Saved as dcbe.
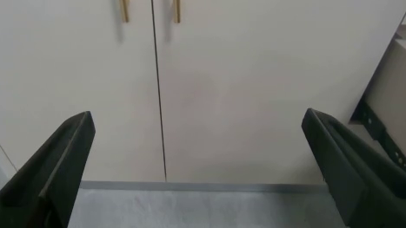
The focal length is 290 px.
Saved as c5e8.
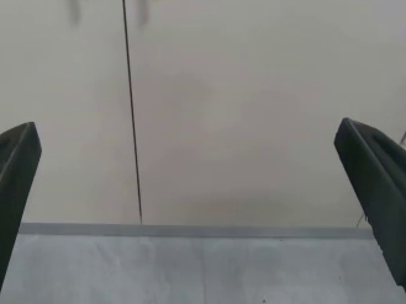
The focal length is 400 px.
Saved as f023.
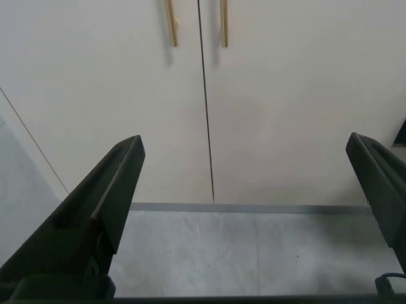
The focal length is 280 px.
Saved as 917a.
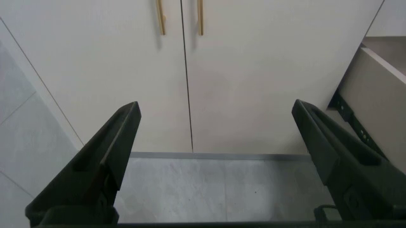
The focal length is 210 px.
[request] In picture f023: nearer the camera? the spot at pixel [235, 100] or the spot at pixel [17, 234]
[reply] The spot at pixel [235, 100]
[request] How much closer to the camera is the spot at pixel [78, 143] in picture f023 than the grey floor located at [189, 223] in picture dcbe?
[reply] 123 mm
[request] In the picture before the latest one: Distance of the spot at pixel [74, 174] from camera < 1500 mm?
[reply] Yes
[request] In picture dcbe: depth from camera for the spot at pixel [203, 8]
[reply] 457 mm
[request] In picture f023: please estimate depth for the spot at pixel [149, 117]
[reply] 575 mm
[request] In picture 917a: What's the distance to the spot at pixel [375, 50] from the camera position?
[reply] 496 mm
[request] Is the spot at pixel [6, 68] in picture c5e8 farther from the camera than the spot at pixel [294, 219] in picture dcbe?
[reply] No
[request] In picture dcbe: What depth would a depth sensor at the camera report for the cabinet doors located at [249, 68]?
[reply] 530 mm
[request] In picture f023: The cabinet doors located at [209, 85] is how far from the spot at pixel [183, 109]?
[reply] 78 mm
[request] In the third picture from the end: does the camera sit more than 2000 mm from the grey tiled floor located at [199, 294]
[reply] No
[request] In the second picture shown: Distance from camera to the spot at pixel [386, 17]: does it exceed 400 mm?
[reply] Yes
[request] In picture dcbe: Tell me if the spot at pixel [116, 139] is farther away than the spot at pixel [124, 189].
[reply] No
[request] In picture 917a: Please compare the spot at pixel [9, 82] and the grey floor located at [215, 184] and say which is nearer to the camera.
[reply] The spot at pixel [9, 82]
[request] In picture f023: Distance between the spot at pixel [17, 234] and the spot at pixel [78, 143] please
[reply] 253 mm
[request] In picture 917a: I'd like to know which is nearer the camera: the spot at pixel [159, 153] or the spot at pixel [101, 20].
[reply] The spot at pixel [101, 20]
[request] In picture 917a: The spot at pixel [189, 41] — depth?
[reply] 469 mm
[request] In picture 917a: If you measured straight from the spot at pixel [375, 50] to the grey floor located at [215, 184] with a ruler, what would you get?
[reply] 628 mm
